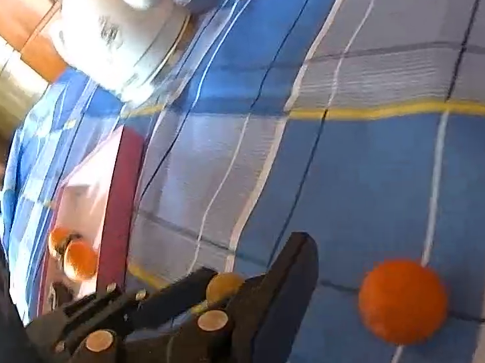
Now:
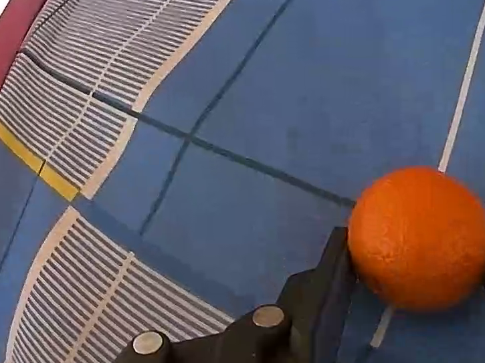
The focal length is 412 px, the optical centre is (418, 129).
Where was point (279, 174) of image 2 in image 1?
[326, 283]
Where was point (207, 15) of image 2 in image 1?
[263, 169]
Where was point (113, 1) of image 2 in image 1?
[194, 162]
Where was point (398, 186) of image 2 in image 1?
[371, 297]
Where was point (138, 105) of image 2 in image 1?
[232, 245]
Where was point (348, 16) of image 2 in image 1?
[353, 156]
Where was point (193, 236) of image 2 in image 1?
hidden
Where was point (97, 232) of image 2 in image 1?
hidden
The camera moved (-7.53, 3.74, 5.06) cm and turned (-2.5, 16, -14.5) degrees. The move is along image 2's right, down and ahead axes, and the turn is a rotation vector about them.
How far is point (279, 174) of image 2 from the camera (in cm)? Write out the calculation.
Same point in image 1: (326, 283)
Lens distortion: too large to triangulate
Estimated depth ≈ 13.7 cm
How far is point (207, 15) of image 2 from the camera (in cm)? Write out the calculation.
Same point in image 1: (263, 169)
Lens distortion: too large to triangulate
Estimated depth ≈ 18.2 cm
